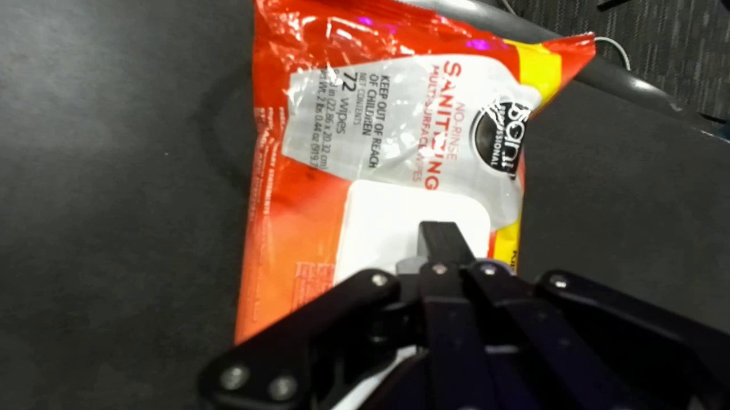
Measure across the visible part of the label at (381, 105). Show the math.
True size ≈ 10.3 cm
Edge pixels: (291, 75), (519, 152)
Size in pixels = √((519 − 291)² + (152 − 75)²) = 241 px
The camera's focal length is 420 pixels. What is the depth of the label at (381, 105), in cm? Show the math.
Distance from the camera = focal length × true size ÷ size in pixels = 420 × 10.3 ÷ 241 = 18.0 cm
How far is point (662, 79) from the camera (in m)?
1.26
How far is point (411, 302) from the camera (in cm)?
12.0
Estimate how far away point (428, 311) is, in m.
0.10
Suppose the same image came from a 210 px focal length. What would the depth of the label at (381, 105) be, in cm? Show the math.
Distance from the camera = focal length × true size ÷ size in pixels = 210 × 10.3 ÷ 241 = 9.0 cm
